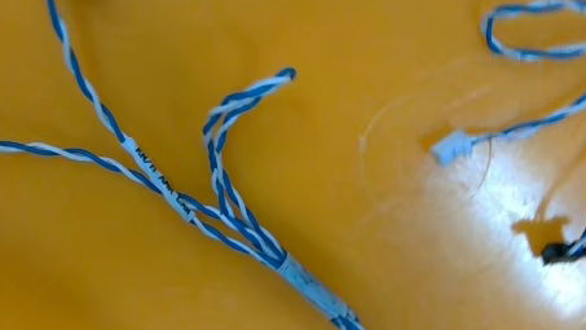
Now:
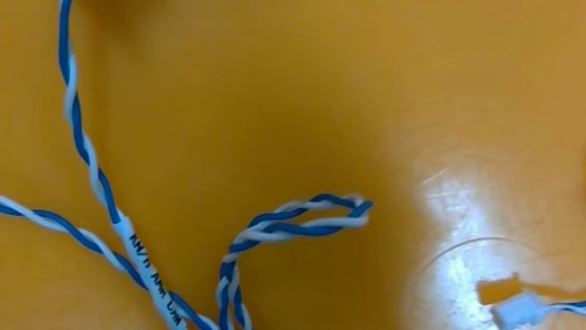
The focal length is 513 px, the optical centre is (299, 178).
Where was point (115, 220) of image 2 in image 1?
[122, 140]
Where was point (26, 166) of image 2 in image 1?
[50, 115]
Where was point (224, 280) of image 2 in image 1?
[215, 171]
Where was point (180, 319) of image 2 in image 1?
[189, 209]
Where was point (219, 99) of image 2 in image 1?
[174, 30]
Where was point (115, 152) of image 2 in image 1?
[110, 89]
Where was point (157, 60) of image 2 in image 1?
[122, 12]
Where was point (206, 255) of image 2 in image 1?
[196, 156]
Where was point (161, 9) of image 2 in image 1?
out of view
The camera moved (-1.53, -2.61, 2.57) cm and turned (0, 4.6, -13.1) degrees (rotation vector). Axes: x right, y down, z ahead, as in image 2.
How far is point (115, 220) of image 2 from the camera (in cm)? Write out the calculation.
Same point in image 1: (122, 140)
Lens distortion: small
Without the rotation = (122, 140) rotated by (0, -4.6, 13.1) degrees = (89, 94)
Disparity in y = 94 - 220 = -126 px
Pixels from centre = 94 - 178 = -84 px
Depth = (focal length * move down - pixels from centre * move ahead) / disparity = (513 * (-2.61) - (-84) * 2.57) / (-126) = (-1338.93 - (-215.88)) / (-126) = -1123.05 / (-126) = 8.9 cm
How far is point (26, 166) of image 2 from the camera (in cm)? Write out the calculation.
Same point in image 1: (50, 115)
Lens distortion: small
Without the rotation = (50, 115) rotated by (0, -4.6, 13.1) degrees = (19, 50)
Disparity in y = 50 - 166 = -116 px
Pixels from centre = 50 - 178 = -128 px
Depth = (focal length * move down - pixels from centre * move ahead) / disparity = (513 * (-2.61) - (-128) * 2.57) / (-116) = (-1338.93 - (-328.96)) / (-116) = -1009.97 / (-116) = 8.7 cm
